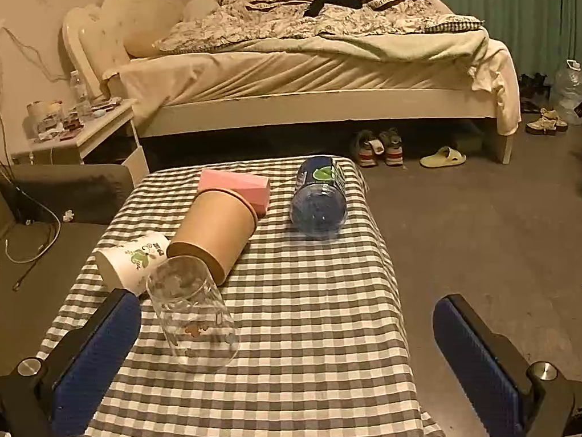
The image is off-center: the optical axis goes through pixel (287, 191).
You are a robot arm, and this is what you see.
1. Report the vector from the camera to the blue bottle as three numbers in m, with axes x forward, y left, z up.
(0.435, -0.036, -0.012)
